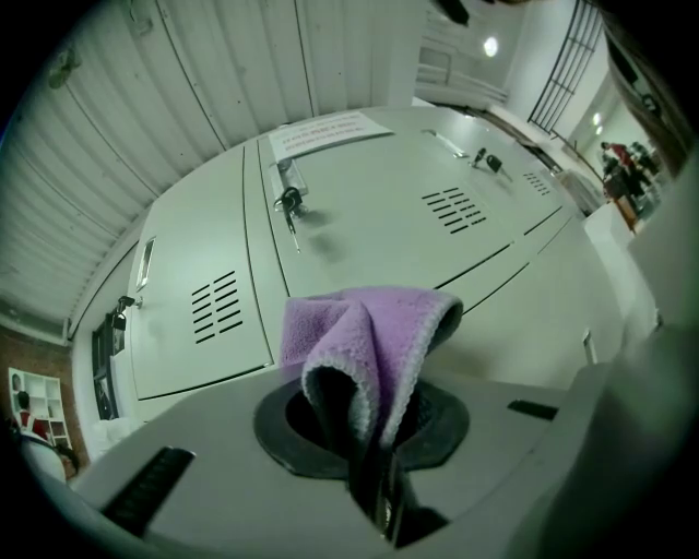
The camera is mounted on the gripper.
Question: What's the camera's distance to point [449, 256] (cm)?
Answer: 14.8

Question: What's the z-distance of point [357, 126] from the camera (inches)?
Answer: 10.0

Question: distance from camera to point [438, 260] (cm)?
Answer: 14.6

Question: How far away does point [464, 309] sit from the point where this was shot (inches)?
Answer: 5.0

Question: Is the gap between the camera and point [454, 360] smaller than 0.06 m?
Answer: Nope.

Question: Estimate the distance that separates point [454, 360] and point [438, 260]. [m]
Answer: 0.090

